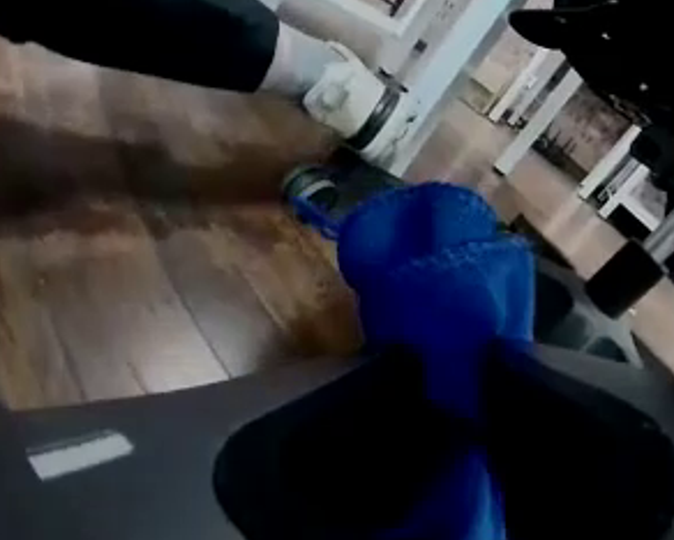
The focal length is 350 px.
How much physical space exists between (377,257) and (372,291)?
0.036 ft

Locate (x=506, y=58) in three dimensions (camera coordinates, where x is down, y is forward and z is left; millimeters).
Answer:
(-1571, 2073, -1220)

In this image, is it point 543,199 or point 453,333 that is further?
point 543,199

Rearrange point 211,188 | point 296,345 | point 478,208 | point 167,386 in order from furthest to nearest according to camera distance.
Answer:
point 211,188 → point 296,345 → point 167,386 → point 478,208

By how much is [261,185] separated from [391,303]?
0.383m

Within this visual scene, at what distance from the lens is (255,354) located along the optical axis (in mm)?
313

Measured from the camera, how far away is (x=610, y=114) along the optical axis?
171.9 centimetres

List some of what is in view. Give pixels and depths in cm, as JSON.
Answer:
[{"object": "blue cloth", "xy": [432, 259], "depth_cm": 10.0}]

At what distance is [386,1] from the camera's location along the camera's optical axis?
235.9 centimetres

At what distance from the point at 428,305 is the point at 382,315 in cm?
1.5

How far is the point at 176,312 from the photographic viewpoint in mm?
302

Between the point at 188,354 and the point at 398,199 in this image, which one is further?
the point at 188,354

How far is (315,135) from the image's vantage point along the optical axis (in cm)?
61.1

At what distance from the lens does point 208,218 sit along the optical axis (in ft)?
1.247

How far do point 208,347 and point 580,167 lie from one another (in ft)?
8.457

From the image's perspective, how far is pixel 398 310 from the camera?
106 millimetres

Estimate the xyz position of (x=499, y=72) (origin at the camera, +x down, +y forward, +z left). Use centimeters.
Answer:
(-111.4, 161.8, -89.1)

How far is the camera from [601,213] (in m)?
1.527
